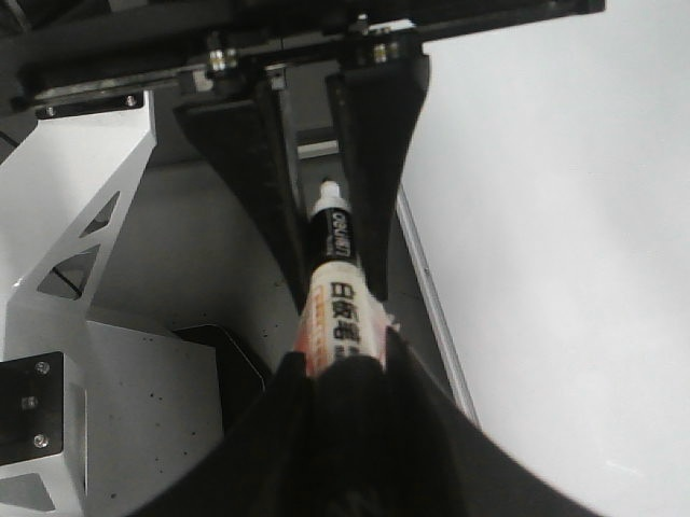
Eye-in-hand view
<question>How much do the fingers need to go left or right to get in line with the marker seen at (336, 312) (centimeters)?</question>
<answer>0.4 left</answer>
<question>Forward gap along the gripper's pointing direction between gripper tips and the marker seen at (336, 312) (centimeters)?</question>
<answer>1.2</answer>
